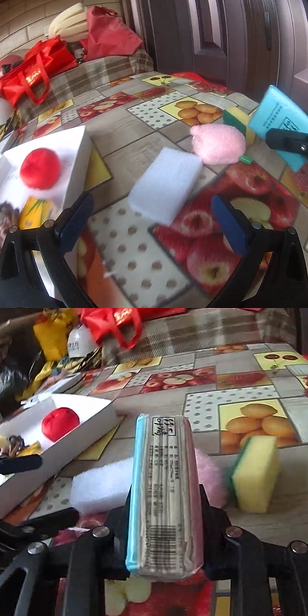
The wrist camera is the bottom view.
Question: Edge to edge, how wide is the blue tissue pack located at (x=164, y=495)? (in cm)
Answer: About 2.6 centimetres.

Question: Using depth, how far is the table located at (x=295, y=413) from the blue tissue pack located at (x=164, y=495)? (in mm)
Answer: About 267 millimetres.

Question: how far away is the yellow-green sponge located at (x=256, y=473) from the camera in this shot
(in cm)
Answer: About 15.4 centimetres.

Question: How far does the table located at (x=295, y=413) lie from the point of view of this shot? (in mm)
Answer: About 271 millimetres.

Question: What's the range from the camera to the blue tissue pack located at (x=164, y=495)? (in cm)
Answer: About 8.1 centimetres.

